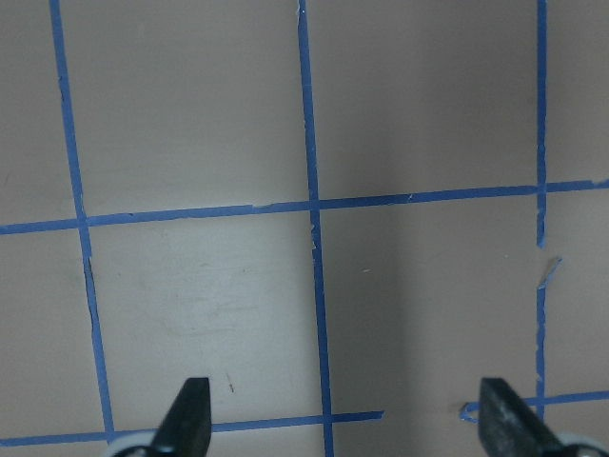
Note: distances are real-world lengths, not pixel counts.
What's the length of the vector from the spot at pixel (142, 228) to the spot at pixel (203, 67)? 6.9 in.
how about the spot at pixel (142, 228), is it farther than 9.2 in from the camera
Answer yes or no. Yes.
Checking: how far is the spot at pixel (344, 364) from my camera right now? 19.2 in.
